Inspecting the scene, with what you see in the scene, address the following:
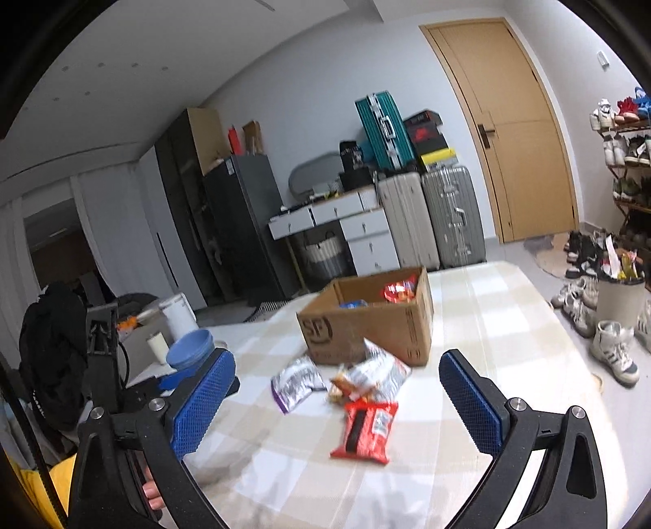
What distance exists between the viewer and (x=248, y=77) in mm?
2057

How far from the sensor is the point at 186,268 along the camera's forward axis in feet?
9.389

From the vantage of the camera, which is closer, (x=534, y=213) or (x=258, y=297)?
(x=534, y=213)

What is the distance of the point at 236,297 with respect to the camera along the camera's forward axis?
108.24 inches

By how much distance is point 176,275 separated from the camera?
2986 mm

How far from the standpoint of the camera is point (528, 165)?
1.584 metres

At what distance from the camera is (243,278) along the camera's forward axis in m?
2.494

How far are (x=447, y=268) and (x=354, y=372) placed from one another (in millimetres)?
1678

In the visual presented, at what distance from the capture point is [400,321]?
0.333 meters

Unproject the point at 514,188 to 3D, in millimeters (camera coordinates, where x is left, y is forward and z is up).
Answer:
(-1632, 1727, 854)

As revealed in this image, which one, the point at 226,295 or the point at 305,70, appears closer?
the point at 305,70

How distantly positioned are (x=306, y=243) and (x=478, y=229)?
1460 mm

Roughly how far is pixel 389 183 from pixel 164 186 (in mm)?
2756

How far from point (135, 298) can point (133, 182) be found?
2.262 meters

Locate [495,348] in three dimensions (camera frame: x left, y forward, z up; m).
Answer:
(-0.244, 0.316, -0.102)

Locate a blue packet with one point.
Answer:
[353,304]

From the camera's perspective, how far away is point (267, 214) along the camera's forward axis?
228.9 cm
